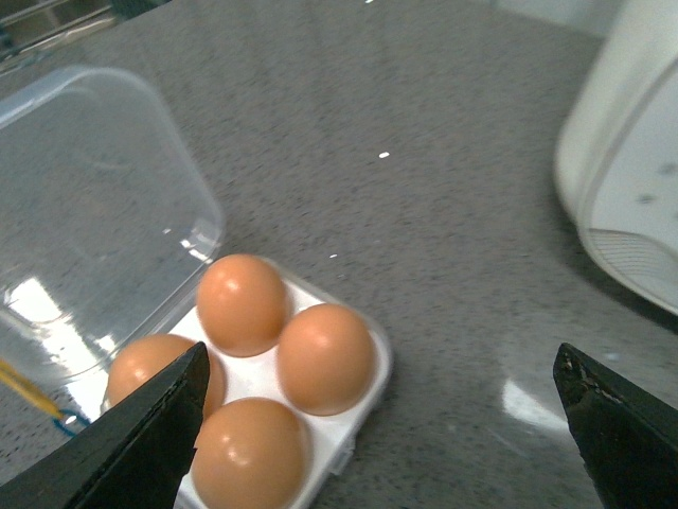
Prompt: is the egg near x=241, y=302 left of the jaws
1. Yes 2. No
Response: 1. Yes

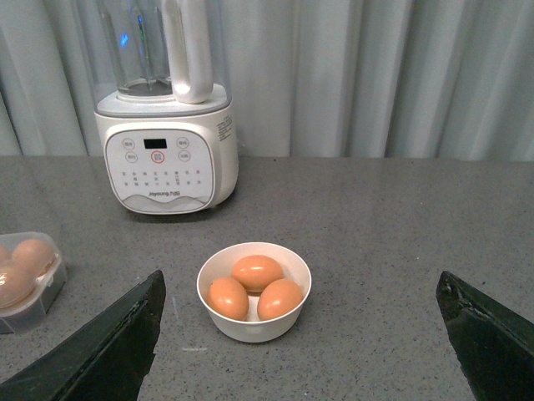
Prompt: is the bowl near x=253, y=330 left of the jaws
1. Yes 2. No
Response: 1. Yes

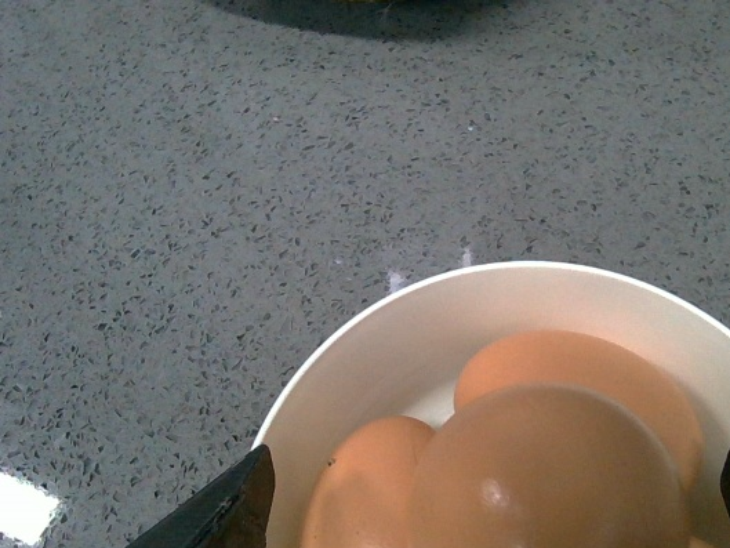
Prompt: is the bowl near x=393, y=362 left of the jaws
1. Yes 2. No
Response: 1. Yes

